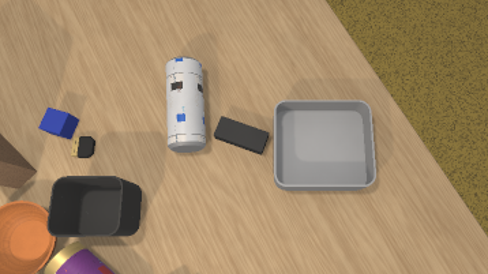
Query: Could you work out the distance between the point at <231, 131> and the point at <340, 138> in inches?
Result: about 6.4 in
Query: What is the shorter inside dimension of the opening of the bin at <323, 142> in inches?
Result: about 4.7 in
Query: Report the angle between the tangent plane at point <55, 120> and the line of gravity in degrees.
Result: about 89 degrees
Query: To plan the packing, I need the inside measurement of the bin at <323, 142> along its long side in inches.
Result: about 5.2 in
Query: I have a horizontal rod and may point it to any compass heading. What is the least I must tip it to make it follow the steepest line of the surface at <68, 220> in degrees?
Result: about 90 degrees
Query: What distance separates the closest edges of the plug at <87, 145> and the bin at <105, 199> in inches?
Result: about 1.5 in
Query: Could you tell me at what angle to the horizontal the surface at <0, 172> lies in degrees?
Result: about 90 degrees
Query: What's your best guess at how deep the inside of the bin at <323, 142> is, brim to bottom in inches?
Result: about 1.6 in
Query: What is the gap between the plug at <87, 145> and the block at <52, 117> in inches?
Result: about 0.3 in
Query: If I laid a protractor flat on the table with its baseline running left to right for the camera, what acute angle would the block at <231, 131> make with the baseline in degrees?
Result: about 21 degrees
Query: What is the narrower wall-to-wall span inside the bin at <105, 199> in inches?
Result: about 2.8 in
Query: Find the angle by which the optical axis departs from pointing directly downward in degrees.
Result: about 15 degrees
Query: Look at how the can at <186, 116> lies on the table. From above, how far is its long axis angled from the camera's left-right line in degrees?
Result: about 86 degrees
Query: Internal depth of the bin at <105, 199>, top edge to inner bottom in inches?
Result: about 2.8 in
